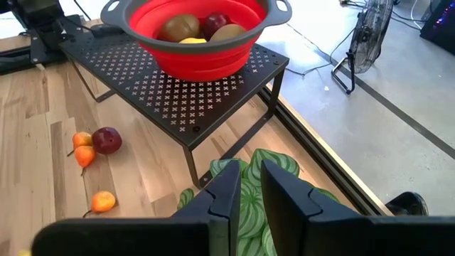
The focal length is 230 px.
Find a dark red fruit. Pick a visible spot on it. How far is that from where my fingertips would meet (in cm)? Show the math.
Where the fingertips would meet: at (254, 166), depth ≈ 10.9 cm
Dark red fruit: at (106, 138), depth ≈ 38.5 cm
Forward = object depth − fingertip depth = 38.5 − 10.9 = 27.6 cm
Right of the fingertips ≈ -22.2 cm
Down from the fingertips ≈ 0.0 cm
Distance = √(forward² + right² + down²) = √(27.6² + (-22.2)² + 0.0²) = 35.4 cm
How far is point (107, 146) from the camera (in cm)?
38.5
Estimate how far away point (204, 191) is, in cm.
7.2
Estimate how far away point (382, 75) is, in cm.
186.1
